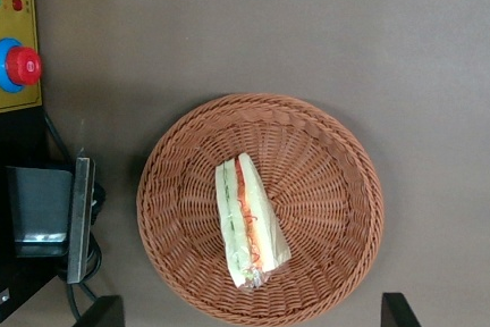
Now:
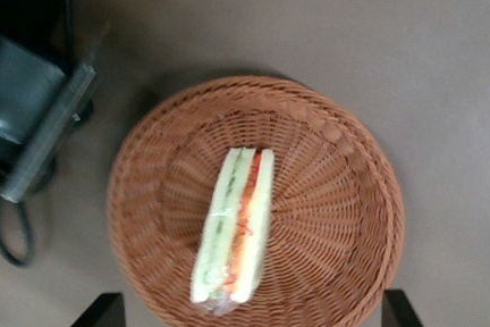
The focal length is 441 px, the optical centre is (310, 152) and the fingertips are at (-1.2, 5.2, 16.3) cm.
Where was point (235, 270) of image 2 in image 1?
[256, 249]
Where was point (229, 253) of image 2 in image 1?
[247, 240]
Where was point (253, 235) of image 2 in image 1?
[258, 219]
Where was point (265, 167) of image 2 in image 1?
[246, 167]
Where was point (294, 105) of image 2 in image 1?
[242, 110]
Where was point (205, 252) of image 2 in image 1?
[229, 247]
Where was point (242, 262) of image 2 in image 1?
[259, 241]
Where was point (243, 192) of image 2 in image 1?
[238, 193]
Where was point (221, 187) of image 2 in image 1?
[221, 197]
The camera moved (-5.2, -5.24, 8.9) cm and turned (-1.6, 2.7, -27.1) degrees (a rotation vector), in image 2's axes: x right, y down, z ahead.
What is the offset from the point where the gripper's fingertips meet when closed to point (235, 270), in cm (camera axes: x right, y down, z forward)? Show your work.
Match in image 1: (256, 249)
Lens distortion: small
With the camera's turn undone = (256, 249) rotated by (1.6, -2.7, 27.1) degrees = (200, 197)
Shift in y = 197 - 270 = -73 px
Pixels from centre = 197 - 152 = 45 px
Depth = (focal length * move down - pixels from centre * move ahead) / shift = (441 * (-5.24) - 45 * 8.9) / (-73) = (-2310.84 - 400.5) / (-73) = -2711.34 / (-73) = 37.1 cm
Right of the camera = (x - centre x) * depth / focal length = (235 - 310) * 37.1 / 441 = -6.3 cm
Down from the camera = (y - centre y) * depth / focal length = (270 - 152) * 37.1 / 441 = 9.9 cm
Offset = (right, down, depth) - fingertips = (-6.3, 9.9, 37.1) - (-1.2, 5.2, 16.3) = (-5.1, 4.7, 20.8) cm
If I closed now, would that point be between the fingertips? no
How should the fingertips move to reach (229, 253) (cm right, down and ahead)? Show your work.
Match in image 1: (247, 240)
Lens distortion: small
With the camera's turn undone = (247, 240) rotated by (1.6, -2.7, 27.1) degrees = (196, 185)
Shift in y = 185 - 253 = -68 px
Pixels from centre = 185 - 152 = 33 px
Depth = (focal length * move down - pixels from centre * move ahead) / shift = (441 * (-5.24) - 33 * 8.9) / (-68) = (-2310.84 - 293.7) / (-68) = -2604.54 / (-68) = 38.3 cm
Right of the camera = (x - centre x) * depth / focal length = (229 - 310) * 38.3 / 441 = -7.0 cm
Down from the camera = (y - centre y) * depth / focal length = (253 - 152) * 38.3 / 441 = 8.8 cm
Offset = (right, down, depth) - fingertips = (-7.0, 8.8, 38.3) - (-1.2, 5.2, 16.3) = (-5.8, 3.6, 22.0) cm
If I closed now, would that point be between the fingertips? no
